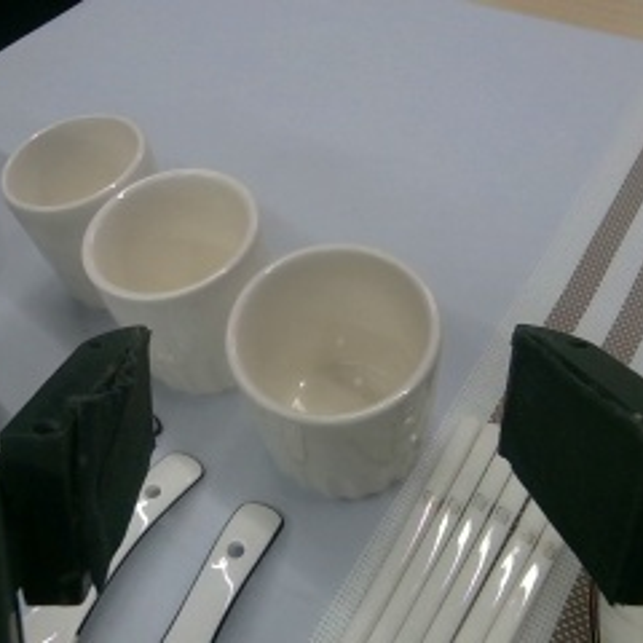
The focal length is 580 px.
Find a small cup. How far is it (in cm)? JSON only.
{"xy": [333, 341], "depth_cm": 21.6}
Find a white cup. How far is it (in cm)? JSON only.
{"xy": [170, 239], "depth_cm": 23.6}
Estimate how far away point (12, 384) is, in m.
0.26
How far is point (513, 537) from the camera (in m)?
0.19
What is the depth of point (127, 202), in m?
0.22
